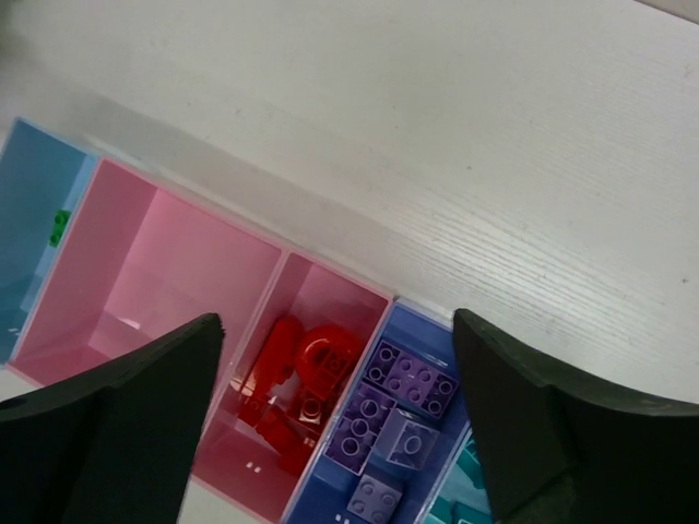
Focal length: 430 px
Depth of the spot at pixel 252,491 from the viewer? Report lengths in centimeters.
Roughly 28.9 centimeters.
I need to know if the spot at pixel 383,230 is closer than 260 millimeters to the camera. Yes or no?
No.
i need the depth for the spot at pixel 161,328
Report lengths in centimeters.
Roughly 36.0 centimeters.
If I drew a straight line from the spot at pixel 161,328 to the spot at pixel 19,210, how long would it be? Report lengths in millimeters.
Roughly 143 millimeters.
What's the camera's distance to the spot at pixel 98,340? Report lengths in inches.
Roughly 14.5 inches.
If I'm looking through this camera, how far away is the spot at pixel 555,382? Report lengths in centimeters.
Roughly 8.3 centimeters.
